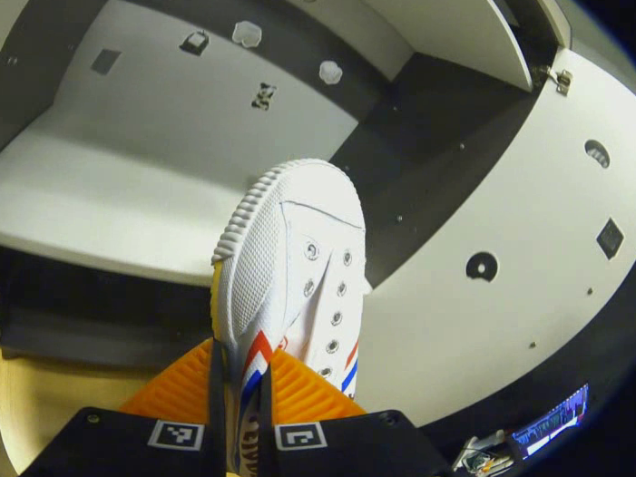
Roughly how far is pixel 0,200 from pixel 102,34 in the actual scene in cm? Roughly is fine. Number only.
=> 30
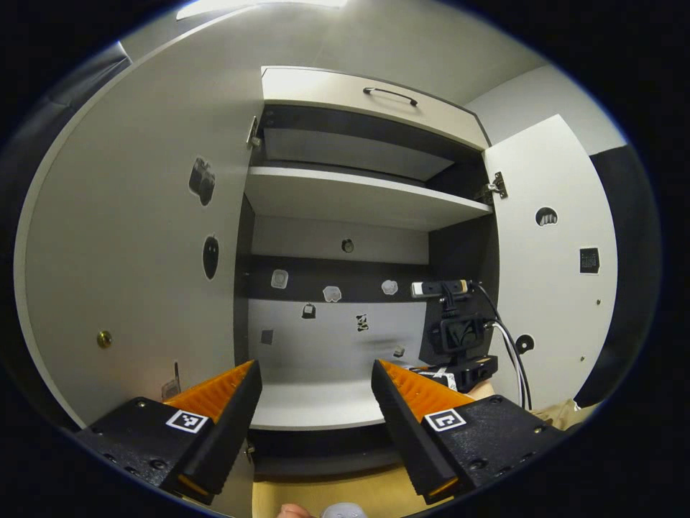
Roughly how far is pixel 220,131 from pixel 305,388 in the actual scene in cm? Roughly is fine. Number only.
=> 52
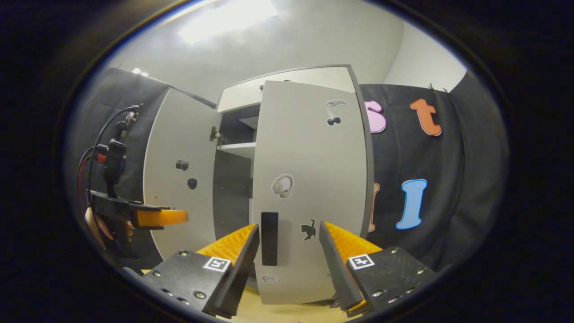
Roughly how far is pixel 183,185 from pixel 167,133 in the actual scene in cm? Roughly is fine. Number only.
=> 18
